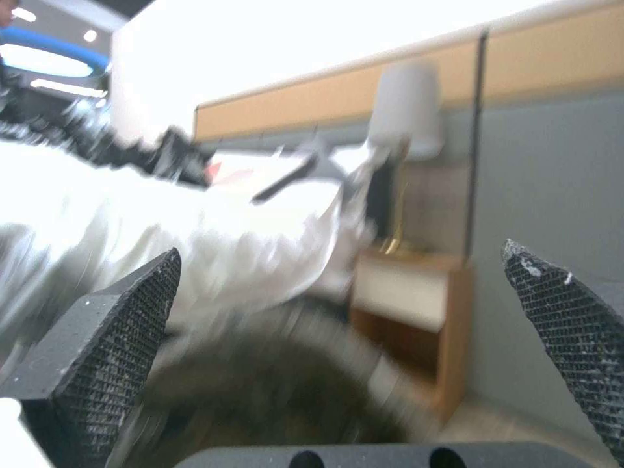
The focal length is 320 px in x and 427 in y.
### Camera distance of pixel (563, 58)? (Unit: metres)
1.070 metres

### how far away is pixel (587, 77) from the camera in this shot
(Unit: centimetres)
103.1 centimetres

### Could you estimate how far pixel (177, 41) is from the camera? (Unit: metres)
2.720 metres

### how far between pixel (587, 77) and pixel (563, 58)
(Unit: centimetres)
8.9 centimetres

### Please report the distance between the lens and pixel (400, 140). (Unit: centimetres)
115.6 centimetres

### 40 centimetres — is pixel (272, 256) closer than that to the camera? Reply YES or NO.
NO

